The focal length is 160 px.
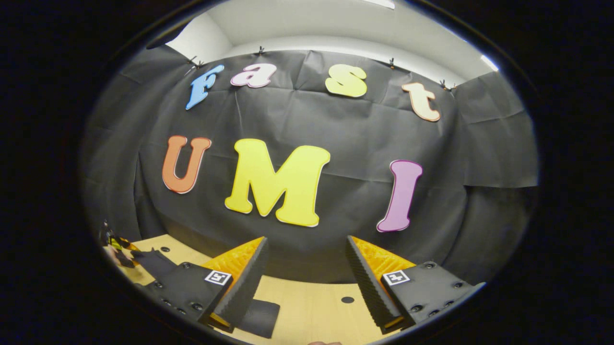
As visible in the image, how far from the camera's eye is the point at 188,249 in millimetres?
511

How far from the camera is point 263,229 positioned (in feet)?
1.845

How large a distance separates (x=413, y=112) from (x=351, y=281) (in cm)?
99.4

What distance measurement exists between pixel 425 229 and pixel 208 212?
40.33 inches

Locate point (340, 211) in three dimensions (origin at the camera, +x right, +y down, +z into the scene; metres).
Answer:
(0.123, 0.148, 0.556)

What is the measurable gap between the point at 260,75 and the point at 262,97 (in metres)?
0.205

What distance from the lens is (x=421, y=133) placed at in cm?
55.2

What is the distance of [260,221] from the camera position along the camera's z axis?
0.566 metres

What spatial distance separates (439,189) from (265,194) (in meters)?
0.801

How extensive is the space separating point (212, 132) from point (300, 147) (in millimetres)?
436

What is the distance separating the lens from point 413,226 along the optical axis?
0.550 m

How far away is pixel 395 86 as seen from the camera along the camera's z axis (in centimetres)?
58.9

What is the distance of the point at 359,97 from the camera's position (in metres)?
0.610

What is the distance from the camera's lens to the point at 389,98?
1.945 ft

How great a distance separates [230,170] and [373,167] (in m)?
0.580

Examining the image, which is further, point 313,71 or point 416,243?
point 313,71

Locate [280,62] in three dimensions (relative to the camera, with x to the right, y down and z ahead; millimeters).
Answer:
(-158, -745, 638)

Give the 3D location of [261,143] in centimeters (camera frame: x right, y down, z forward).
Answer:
(-18.6, -15.2, 58.0)

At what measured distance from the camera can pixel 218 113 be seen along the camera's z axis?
23.96 inches
